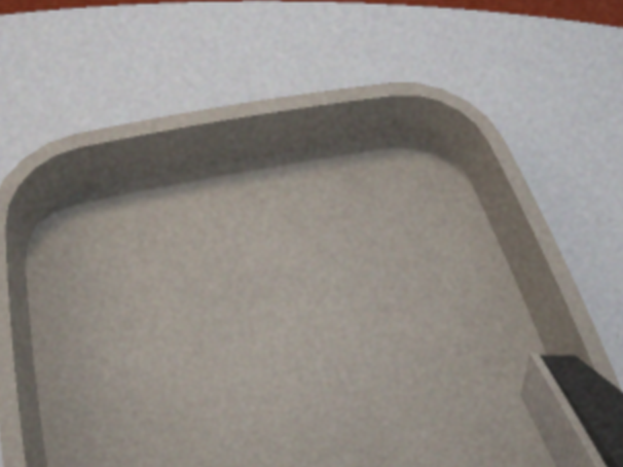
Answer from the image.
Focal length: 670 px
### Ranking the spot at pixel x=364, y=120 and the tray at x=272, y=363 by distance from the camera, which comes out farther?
spot at pixel x=364, y=120

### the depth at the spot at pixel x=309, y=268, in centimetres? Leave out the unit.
25.7

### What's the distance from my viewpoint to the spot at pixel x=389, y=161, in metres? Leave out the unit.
0.288

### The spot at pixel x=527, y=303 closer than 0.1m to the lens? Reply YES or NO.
NO

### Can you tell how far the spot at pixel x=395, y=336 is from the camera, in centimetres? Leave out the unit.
24.5

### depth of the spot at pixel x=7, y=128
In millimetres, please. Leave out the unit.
286

